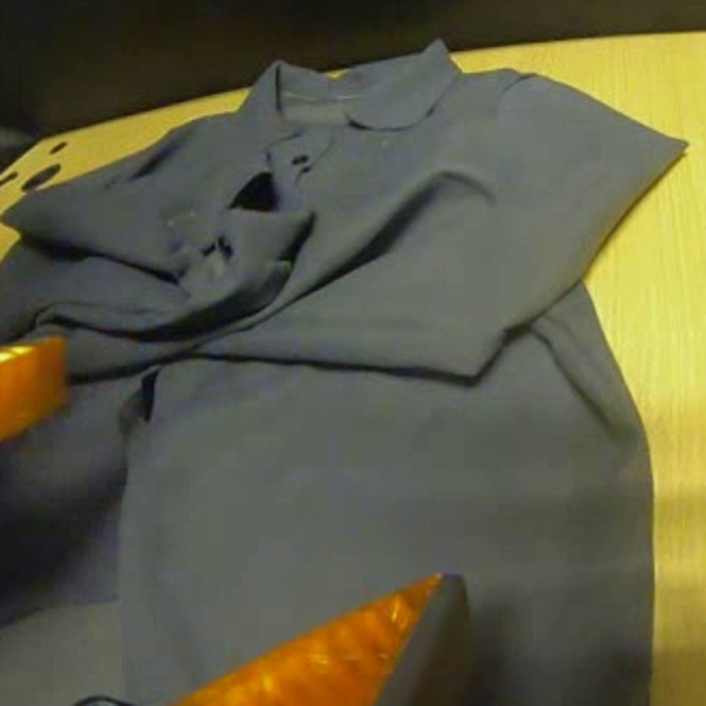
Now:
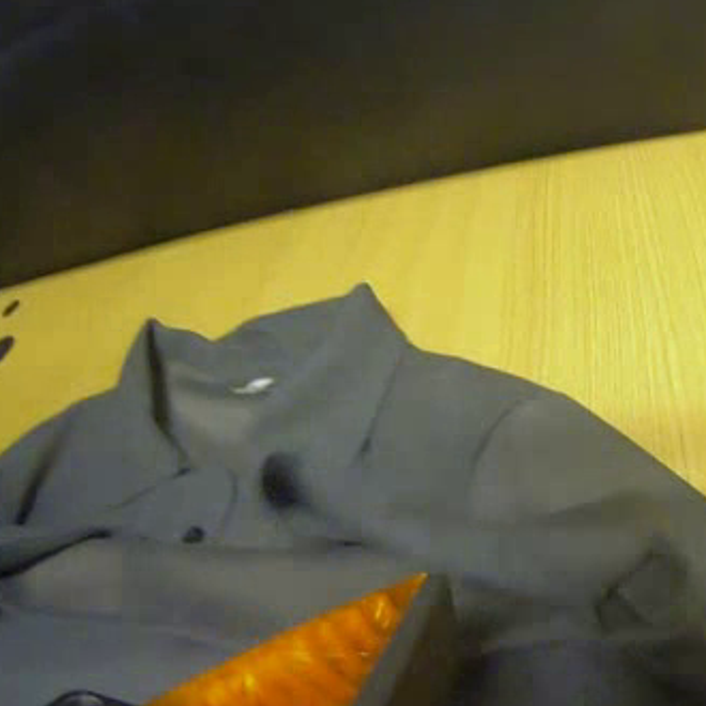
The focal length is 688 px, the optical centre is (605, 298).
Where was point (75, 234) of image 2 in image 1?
[135, 84]
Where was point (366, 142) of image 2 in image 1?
[402, 17]
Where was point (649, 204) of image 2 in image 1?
[620, 75]
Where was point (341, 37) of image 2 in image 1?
out of view
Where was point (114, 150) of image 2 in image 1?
[191, 8]
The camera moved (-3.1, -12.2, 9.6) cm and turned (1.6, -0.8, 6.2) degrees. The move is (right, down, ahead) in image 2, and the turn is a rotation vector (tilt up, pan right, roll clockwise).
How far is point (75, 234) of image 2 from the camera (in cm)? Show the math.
Same point in image 1: (135, 84)
Lens distortion: too large to triangulate
Estimated depth ≈ 49.9 cm
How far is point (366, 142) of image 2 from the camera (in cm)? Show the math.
Same point in image 1: (402, 17)
Lens distortion: too large to triangulate
Estimated depth ≈ 47.2 cm
